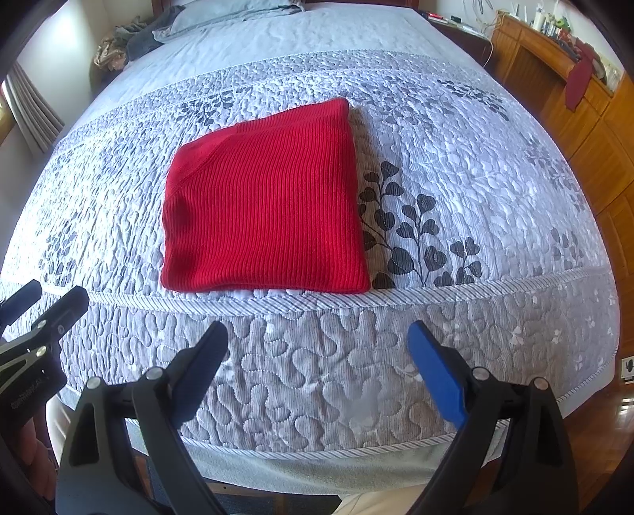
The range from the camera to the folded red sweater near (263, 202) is 9.6 in.
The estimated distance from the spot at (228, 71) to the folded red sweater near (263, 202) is 22.2 in.
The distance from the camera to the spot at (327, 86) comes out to 15.4 in.
